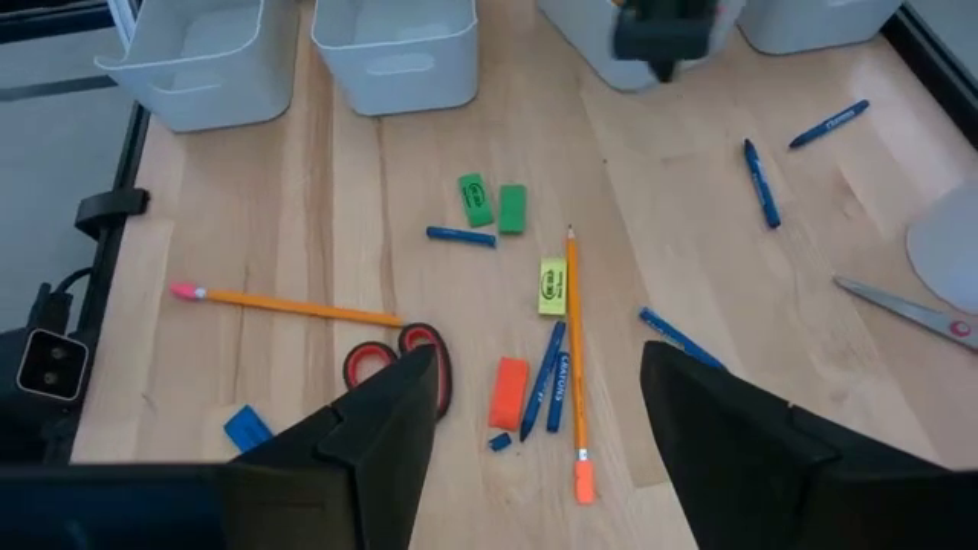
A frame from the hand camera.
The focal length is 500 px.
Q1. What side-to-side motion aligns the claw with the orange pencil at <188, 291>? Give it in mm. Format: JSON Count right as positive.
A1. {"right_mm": -247}

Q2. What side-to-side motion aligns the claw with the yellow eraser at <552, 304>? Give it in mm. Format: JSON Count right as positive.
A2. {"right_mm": 33}

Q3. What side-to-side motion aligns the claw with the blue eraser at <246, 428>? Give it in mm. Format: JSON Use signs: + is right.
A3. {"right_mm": -177}

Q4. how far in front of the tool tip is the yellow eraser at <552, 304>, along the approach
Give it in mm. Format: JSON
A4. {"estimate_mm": 236}

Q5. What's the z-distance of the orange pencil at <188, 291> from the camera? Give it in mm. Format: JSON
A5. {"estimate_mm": 382}

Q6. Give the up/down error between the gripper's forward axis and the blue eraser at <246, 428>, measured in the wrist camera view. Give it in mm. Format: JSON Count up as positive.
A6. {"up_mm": -157}

